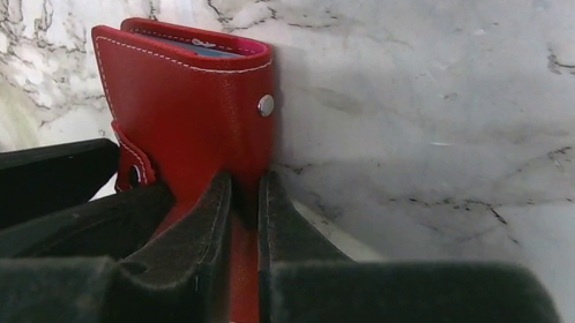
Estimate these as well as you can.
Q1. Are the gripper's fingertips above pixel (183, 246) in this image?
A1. yes

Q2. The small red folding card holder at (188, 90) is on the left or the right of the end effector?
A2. left

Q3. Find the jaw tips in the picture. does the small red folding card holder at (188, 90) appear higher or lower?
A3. higher

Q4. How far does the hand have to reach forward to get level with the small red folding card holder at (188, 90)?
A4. 1.3 centimeters

